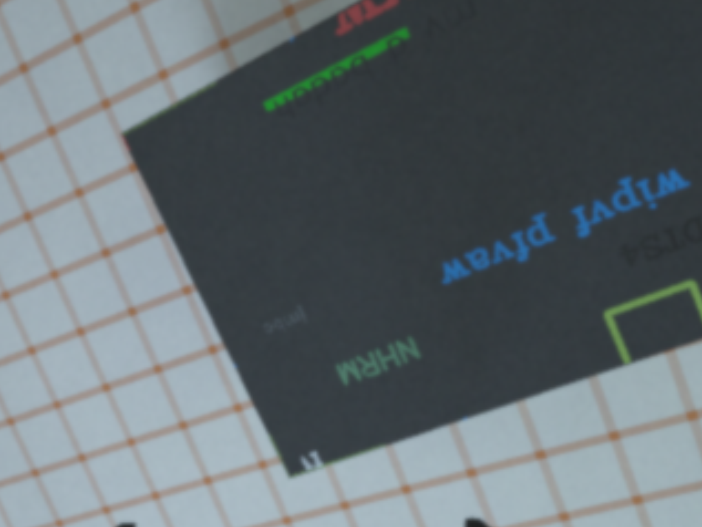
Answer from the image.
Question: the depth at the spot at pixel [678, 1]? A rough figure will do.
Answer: Estimated at 11 centimetres.

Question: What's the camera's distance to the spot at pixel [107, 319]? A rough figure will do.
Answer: The spot at pixel [107, 319] sits about 23 centimetres away.

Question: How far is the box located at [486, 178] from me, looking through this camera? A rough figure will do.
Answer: Estimated at 12 centimetres.

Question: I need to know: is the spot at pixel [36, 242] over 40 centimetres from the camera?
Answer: nope

